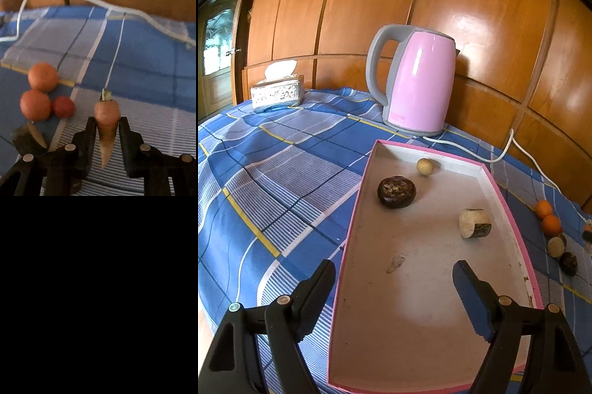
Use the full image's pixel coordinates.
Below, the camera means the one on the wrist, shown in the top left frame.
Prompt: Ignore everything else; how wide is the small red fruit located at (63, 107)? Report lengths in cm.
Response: 2.7 cm.

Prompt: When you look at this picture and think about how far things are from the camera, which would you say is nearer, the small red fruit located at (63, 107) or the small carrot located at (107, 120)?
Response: The small carrot.

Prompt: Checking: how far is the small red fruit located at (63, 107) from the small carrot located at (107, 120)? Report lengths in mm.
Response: 62 mm.

